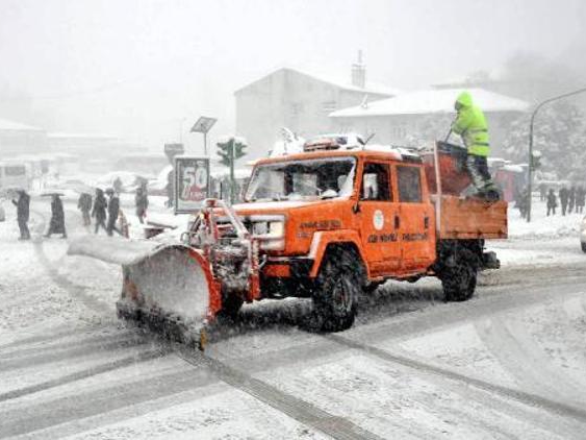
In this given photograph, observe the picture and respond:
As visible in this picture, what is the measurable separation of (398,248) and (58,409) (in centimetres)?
538

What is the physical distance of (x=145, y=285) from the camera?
8.08m

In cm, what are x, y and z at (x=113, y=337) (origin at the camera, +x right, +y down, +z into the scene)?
(-219, 143, 831)

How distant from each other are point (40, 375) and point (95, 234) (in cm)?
1844

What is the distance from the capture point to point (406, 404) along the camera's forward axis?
5892 mm

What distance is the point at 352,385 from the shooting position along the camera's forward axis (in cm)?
640

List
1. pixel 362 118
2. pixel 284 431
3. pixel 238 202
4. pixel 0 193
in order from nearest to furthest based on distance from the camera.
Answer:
pixel 284 431 → pixel 238 202 → pixel 0 193 → pixel 362 118

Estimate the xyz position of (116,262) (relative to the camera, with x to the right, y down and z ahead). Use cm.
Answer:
(-440, 105, 1692)

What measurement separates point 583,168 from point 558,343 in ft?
217

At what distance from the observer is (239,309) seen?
9943mm

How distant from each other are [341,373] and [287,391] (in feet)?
2.62

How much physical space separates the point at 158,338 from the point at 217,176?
137ft

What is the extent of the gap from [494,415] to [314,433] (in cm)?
154

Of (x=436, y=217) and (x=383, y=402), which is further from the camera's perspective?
(x=436, y=217)

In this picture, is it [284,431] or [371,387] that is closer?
[284,431]

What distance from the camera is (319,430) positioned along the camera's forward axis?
17.1ft

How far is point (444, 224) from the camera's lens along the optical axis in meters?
10.5

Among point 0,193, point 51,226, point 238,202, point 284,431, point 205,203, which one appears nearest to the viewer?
point 284,431

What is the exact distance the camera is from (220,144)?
17569 millimetres

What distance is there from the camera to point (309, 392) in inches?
242

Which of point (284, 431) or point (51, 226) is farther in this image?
point (51, 226)

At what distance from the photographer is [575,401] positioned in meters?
6.07

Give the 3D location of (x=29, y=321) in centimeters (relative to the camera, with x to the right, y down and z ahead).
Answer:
(-369, 142, 949)
